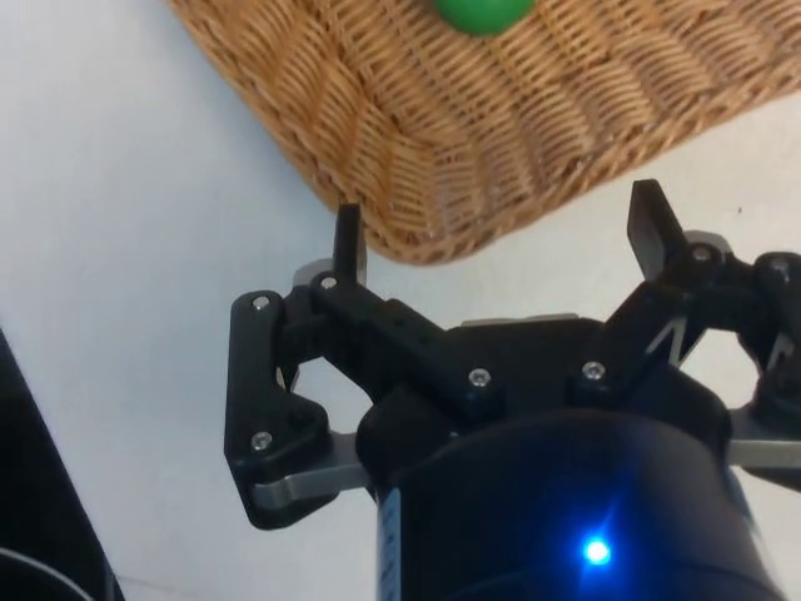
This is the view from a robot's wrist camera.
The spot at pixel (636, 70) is 0.03 m above the table.
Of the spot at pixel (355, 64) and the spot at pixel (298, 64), the spot at pixel (355, 64) is lower.
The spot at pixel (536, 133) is 0.03 m above the table.
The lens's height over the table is 0.36 m.
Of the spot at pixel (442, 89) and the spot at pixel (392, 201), the spot at pixel (392, 201) is higher.
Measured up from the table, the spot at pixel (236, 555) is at 0.00 m.
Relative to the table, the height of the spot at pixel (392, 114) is 0.02 m.
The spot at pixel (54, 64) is 0.00 m above the table.
